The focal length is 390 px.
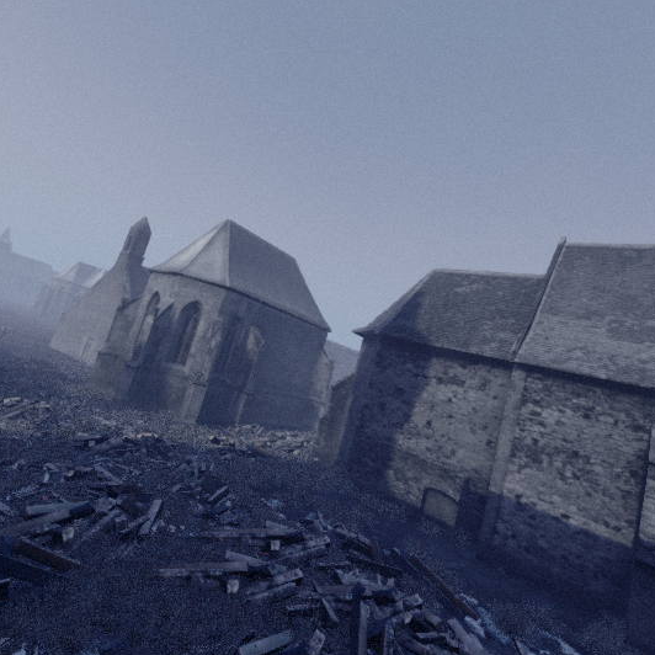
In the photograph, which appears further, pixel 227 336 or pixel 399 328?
pixel 227 336

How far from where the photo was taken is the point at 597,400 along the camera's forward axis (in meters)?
13.1

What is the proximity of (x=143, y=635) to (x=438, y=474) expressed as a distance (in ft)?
39.9

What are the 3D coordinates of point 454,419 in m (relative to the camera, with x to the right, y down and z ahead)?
(5.13, 3.67, 16.18)

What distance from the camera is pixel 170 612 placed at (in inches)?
256

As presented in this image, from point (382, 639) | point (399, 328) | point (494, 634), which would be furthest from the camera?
point (399, 328)

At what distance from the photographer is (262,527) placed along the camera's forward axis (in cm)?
1061

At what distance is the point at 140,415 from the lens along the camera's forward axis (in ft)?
62.3

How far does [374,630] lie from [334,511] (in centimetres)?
636

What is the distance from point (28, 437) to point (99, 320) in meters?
23.0

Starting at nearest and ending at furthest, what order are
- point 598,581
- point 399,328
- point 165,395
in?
point 598,581 < point 399,328 < point 165,395

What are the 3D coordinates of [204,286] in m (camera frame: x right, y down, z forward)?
(-6.81, -2.32, 21.72)

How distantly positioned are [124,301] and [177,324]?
3889 mm

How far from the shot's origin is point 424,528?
15250mm

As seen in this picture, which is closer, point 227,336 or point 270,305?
point 227,336

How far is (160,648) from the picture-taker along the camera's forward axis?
5.96 metres

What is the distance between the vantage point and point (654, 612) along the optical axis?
412 inches

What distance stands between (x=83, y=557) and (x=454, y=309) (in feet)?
52.4

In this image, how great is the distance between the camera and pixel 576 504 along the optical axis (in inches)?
503

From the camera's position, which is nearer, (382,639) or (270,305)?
(382,639)

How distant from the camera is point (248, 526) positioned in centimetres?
1029

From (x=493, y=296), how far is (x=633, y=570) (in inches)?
432

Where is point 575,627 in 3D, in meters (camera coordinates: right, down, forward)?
(6.67, 8.04, 11.15)
